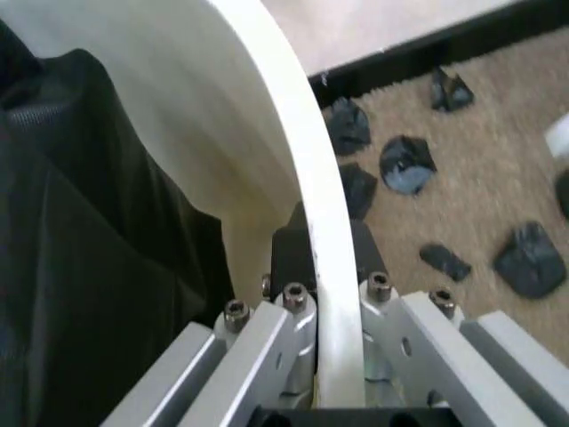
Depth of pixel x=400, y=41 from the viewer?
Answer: I'd estimate 0.345 m.
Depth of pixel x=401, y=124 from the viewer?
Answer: I'd estimate 0.380 m.
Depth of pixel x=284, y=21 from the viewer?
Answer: I'd estimate 0.320 m.
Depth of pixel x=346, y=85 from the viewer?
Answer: I'd estimate 0.382 m.
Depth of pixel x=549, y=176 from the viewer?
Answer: I'd estimate 0.322 m.
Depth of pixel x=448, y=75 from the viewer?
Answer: I'd estimate 0.374 m.
